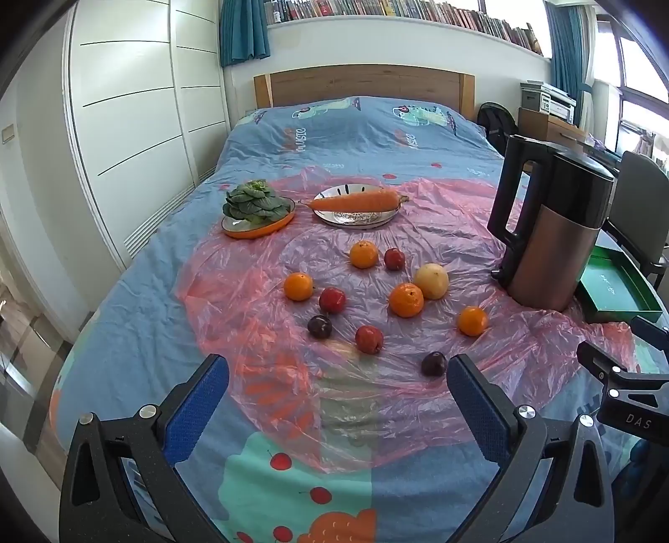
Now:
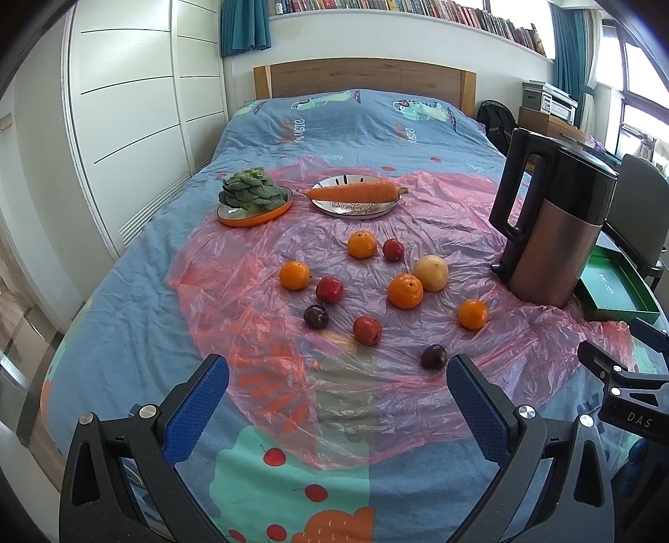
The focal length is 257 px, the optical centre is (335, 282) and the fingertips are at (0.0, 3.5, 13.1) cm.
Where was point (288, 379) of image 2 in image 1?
[293, 387]
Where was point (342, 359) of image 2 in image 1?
[345, 368]
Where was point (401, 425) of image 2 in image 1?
[402, 429]
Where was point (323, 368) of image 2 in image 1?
[327, 376]
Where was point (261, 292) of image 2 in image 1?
[266, 303]
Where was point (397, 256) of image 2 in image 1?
[398, 265]
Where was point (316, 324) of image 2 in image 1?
[319, 334]
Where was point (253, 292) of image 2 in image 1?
[258, 304]
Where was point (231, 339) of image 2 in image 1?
[238, 349]
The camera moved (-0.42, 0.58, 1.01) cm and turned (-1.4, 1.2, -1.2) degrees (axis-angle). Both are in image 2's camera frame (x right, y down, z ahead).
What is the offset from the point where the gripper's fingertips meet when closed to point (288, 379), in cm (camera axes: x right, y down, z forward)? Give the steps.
Same point in image 1: (293, 387)
Lens distortion: small
Without the rotation = (293, 387) rotated by (1.4, -1.2, 1.2) degrees = (286, 379)
Parallax in x = 286 − 288 = -2 px, too small to triangulate
Depth by eye ≈ 24.6 cm
Right of the camera ≈ -4.8 cm
Down from the camera ≈ 9.9 cm
From the fingertips = (right, down, depth) − fingertips = (-4.8, 9.9, 24.6) − (0.0, 3.5, 13.1) = (-4.8, 6.4, 11.5) cm
Between the fingers? no
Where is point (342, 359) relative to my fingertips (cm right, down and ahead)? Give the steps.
Same point in image 1: (345, 368)
Lens distortion: small
Without the rotation = (345, 368) rotated by (1.4, -1.2, 1.2) degrees = (338, 361)
Parallax in x = 338 − 342 = -4 px, too small to triangulate
Depth by eye ≈ 26.4 cm
Right of the camera ≈ 0.7 cm
Down from the camera ≈ 8.2 cm
From the fingertips = (right, down, depth) − fingertips = (0.7, 8.2, 26.4) − (0.0, 3.5, 13.1) = (0.7, 4.7, 13.3) cm
Between the fingers? no
